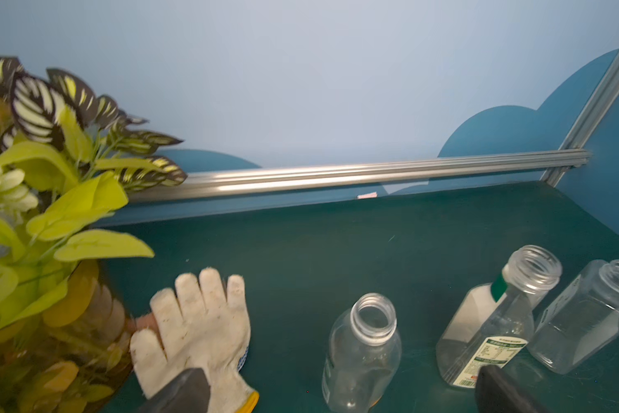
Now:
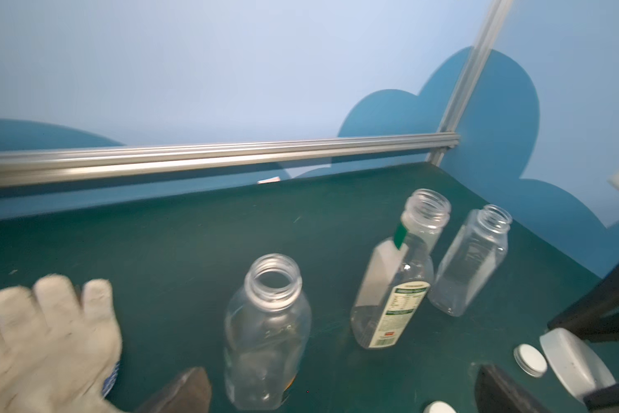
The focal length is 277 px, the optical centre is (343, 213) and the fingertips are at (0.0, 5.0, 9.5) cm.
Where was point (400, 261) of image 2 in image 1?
[496, 308]
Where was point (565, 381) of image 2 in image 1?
out of view
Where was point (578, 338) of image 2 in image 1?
out of view
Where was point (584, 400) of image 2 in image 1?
out of view
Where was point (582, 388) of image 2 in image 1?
out of view
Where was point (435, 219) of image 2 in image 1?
[539, 281]
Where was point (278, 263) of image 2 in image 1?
[377, 302]
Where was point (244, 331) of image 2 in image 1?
[344, 353]
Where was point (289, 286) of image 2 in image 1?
[386, 327]
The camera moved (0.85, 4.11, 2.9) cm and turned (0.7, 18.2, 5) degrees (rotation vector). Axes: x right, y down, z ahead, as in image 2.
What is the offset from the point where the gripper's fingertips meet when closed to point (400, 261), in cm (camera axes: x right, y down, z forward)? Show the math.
Match in image 1: (496, 308)
Lens distortion: small, but non-square pixels can throw off triangulation
Depth by eye ≈ 27.8 cm
Right of the camera ≈ 5.8 cm
Down from the camera ≈ 4.5 cm
From the fingertips = (right, down, depth) - fingertips = (5.8, 4.5, 27.8) - (0.0, 5.0, 9.5) = (5.8, -0.5, 18.3) cm
Between the fingers? no
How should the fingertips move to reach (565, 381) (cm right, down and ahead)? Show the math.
Match in image 1: out of view, so can't triangulate
Depth by eye ≈ 14.7 cm
Right of the camera ≈ 11.9 cm
Down from the camera ≈ 8.3 cm
From the fingertips = (right, down, depth) - fingertips = (11.9, 8.3, 14.7) - (0.0, 5.0, 9.5) = (11.9, 3.3, 5.2) cm
Between the fingers? no
